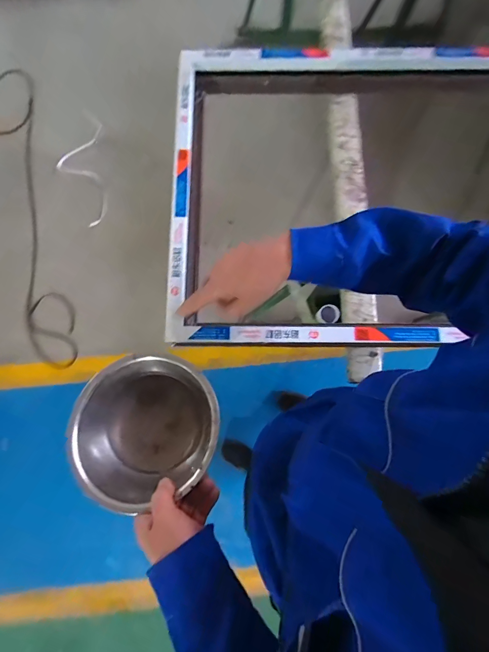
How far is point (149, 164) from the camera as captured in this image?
1955 mm

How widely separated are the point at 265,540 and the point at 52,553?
181.3 centimetres

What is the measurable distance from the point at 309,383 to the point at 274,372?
152 millimetres

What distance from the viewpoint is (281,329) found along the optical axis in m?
0.584

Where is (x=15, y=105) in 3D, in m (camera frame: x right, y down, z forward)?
(-1.261, -1.217, 1.761)

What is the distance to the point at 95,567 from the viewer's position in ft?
5.581

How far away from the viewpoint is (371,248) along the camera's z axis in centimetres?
38.4

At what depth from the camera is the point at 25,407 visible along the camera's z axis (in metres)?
1.946

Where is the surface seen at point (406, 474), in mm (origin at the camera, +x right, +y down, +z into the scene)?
(116, 107, 229)

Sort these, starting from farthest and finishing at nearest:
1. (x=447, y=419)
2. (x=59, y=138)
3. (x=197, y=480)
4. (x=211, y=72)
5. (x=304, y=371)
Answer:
(x=59, y=138)
(x=304, y=371)
(x=211, y=72)
(x=197, y=480)
(x=447, y=419)

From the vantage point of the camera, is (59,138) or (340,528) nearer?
(340,528)

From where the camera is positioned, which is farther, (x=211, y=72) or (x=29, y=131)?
(x=29, y=131)

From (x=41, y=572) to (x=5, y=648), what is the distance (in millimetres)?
418

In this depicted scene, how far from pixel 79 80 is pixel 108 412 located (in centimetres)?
197.7

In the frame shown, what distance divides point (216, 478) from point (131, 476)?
0.928 metres

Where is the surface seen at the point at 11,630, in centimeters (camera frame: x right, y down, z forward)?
(-91.4, 119.5, 125.3)

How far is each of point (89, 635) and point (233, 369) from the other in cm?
126.7

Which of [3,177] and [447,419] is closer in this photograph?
[447,419]

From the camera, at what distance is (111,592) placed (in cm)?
130.3

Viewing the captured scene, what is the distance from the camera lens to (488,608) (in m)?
0.144

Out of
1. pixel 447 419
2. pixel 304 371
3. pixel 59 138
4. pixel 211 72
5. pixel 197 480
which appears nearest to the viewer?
pixel 447 419

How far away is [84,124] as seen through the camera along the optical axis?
1.773m

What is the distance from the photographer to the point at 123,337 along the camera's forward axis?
1493 millimetres
